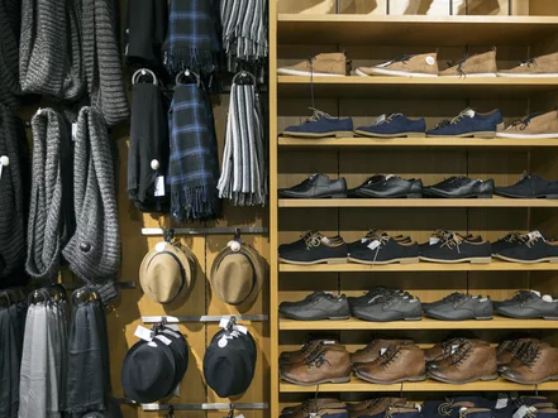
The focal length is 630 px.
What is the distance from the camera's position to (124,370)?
281 centimetres

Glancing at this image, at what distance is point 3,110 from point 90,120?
1.33 feet

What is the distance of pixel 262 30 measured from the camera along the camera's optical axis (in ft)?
9.28

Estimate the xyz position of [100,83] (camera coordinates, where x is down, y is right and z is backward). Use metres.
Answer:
(-0.57, -0.81, -2.90)

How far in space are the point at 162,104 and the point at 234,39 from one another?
451 millimetres

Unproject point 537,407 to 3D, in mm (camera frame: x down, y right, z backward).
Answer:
(876, 1139, -2797)

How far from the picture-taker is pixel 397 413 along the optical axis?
2769 millimetres

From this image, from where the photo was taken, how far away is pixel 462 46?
320cm

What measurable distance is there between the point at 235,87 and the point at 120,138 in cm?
68

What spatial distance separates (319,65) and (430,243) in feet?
3.13

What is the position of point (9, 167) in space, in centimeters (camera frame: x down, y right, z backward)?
(-19, -122, -287)

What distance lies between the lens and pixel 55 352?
2.85 m

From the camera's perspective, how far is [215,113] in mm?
3168

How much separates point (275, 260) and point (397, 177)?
0.68 metres

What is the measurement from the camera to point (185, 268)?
2.93 metres

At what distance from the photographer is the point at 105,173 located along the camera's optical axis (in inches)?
114

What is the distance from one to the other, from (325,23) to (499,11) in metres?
1.04

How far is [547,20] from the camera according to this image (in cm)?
280
